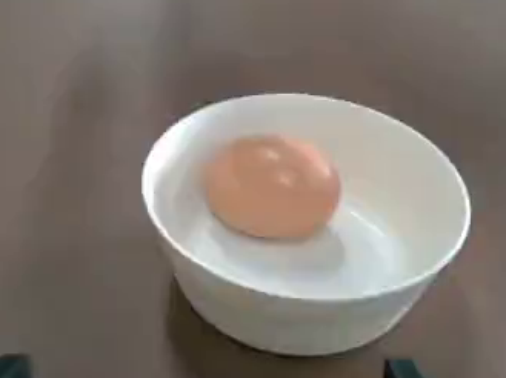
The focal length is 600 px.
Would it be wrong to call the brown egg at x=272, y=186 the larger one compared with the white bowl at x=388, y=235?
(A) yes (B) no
A
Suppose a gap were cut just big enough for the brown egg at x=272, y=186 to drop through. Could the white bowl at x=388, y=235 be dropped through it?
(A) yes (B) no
B
